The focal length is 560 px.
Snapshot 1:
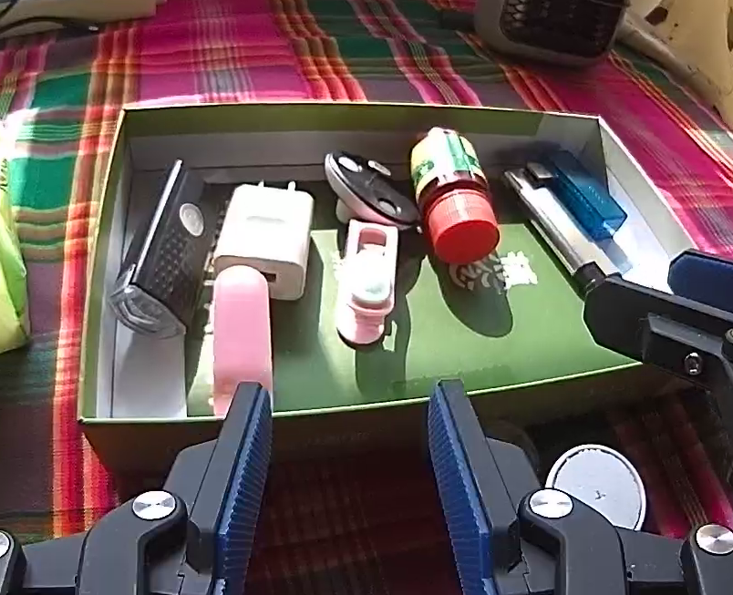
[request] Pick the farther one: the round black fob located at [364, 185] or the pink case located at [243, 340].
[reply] the round black fob
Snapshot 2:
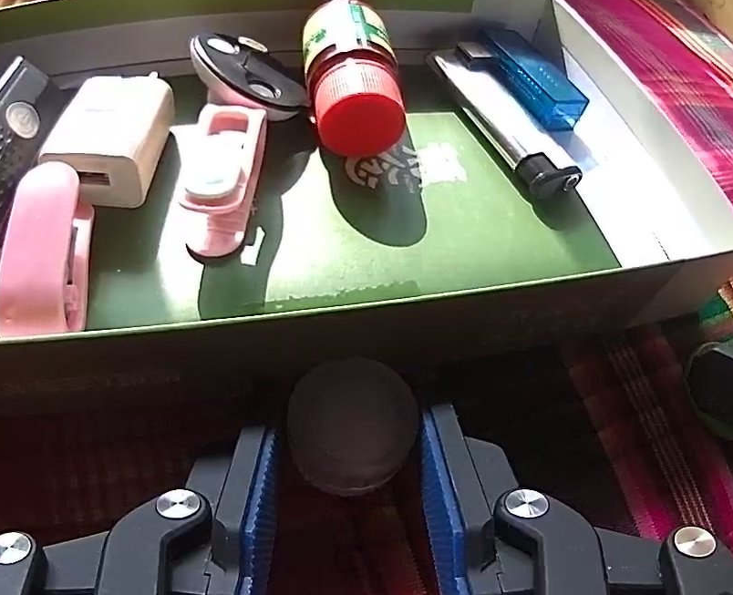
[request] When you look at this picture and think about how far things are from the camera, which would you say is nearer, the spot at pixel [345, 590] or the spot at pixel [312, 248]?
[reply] the spot at pixel [345, 590]
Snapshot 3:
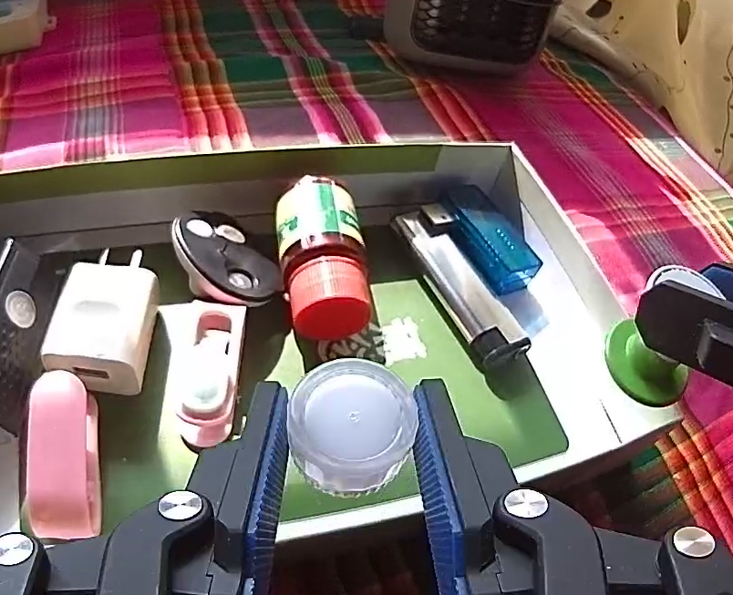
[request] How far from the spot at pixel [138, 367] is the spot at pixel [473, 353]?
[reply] approx. 12.2 centimeters
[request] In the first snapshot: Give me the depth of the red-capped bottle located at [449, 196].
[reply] approx. 22.0 centimeters
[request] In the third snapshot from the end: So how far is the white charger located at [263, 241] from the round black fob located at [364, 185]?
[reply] approx. 5.2 centimeters
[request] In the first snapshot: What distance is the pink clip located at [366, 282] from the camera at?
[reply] approx. 19.0 centimeters
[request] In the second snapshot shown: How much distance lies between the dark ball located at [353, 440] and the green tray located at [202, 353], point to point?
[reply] approx. 3.4 centimeters
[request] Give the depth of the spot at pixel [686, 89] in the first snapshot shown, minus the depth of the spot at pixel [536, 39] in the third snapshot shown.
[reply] 9.2 centimeters
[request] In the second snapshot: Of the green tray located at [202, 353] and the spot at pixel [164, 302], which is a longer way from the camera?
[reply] the spot at pixel [164, 302]
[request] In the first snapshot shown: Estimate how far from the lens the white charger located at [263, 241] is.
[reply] approx. 19.7 centimeters
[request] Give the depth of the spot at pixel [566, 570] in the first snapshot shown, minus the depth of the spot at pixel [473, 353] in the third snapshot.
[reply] -14.6 centimeters
